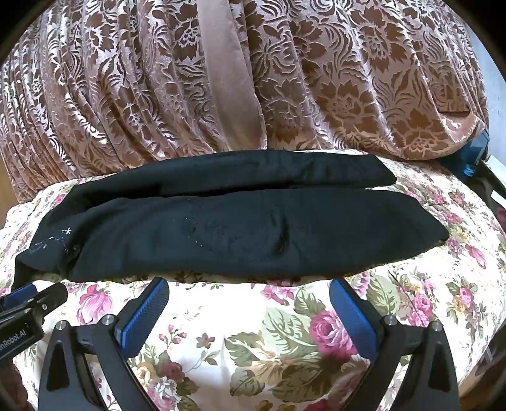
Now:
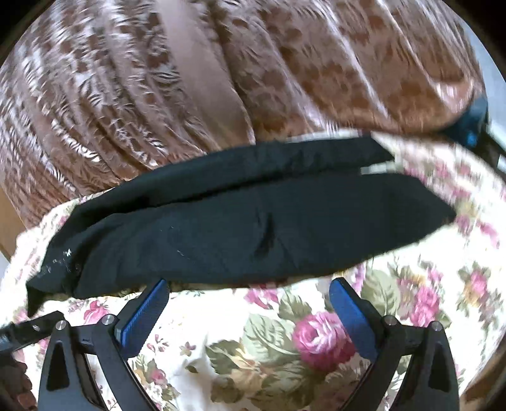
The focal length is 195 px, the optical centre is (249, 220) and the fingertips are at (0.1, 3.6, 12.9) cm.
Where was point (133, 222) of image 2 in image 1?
[141, 209]
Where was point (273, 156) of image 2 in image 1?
[285, 163]
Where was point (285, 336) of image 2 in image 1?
[303, 329]
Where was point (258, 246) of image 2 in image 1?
[273, 245]
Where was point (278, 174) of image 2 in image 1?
[290, 180]
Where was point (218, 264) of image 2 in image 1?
[233, 258]
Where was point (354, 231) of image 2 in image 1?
[360, 240]
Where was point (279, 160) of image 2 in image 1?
[291, 168]
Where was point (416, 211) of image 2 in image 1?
[414, 228]
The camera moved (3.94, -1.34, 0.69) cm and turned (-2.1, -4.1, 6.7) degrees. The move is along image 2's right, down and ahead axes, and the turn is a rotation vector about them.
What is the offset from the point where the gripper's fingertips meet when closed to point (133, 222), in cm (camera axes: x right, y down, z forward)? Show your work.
Match in image 1: (141, 209)
Lens distortion: too large to triangulate
Depth by eye ≈ 29.0 cm
Right of the camera ≈ -19.6 cm
Down from the camera ≈ 0.4 cm
Offset = (right, down, depth) - fingertips = (-19.6, 0.4, 29.0) - (0.1, 3.6, 12.9) = (-19.7, -3.2, 16.1) cm
Between the fingers? no
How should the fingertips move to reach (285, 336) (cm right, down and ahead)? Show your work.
Match in image 1: (303, 329)
Lens distortion: too large to triangulate
Depth by eye ≈ 14.6 cm
Right of the camera ≈ 3.2 cm
Down from the camera ≈ 10.1 cm
Offset = (right, down, depth) - fingertips = (3.2, 10.1, 14.6) - (0.1, 3.6, 12.9) = (3.1, 6.5, 1.7) cm
Between the fingers? no
